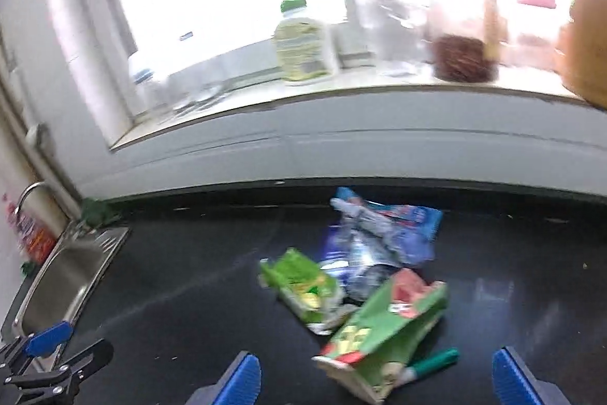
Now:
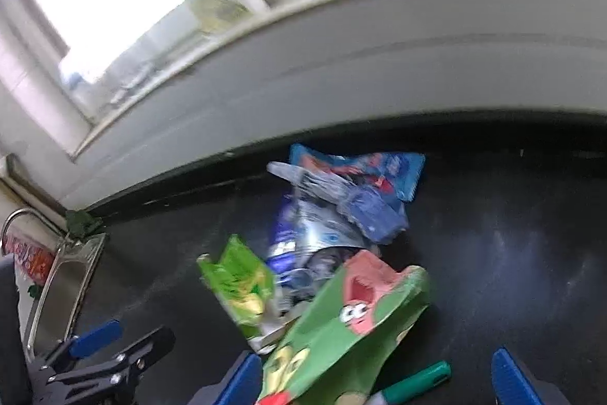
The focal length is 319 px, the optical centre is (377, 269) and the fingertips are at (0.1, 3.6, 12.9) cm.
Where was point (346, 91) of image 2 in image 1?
[391, 154]
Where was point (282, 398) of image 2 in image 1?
[356, 355]
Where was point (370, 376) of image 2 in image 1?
[407, 352]
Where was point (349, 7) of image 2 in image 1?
[409, 93]
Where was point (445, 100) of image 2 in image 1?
[461, 173]
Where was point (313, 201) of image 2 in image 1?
[362, 232]
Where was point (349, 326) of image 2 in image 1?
[399, 315]
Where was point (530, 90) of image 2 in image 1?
[521, 172]
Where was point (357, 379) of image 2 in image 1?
[398, 354]
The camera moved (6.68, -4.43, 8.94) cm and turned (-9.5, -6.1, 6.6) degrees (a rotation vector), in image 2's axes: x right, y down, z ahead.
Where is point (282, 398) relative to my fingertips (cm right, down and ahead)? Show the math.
In image 1: (356, 355)
Lens distortion: too large to triangulate
Estimated depth ≈ 16.3 cm
Right of the camera ≈ -5.3 cm
Down from the camera ≈ 7.3 cm
Offset = (right, down, depth) - fingertips = (-5.3, 7.3, 16.3) - (0.1, 3.6, 12.9) = (-5.4, 3.7, 3.4) cm
Between the fingers? no
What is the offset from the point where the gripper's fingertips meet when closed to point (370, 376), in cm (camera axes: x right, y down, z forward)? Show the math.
In image 1: (407, 352)
Lens distortion: small
Without the rotation = (407, 352) rotated by (9.5, 6.1, -6.6) degrees = (447, 293)
Shift in y = 293 - 376 = -83 px
Pixels from centre = 293 - 269 = 24 px
Depth = (focal length · move down - pixels from centre · move ahead) / shift = (319 · (-4.43) - 24 · 8.94) / (-83) = (-1413.17 - 214.56) / (-83) = -1627.73 / (-83) = 19.6 cm
Right of the camera ≈ -0.4 cm
Down from the camera ≈ 6.8 cm
Offset = (right, down, depth) - fingertips = (-0.4, 6.8, 19.6) - (0.1, 3.6, 12.9) = (-0.5, 3.2, 6.7) cm
Between the fingers? no
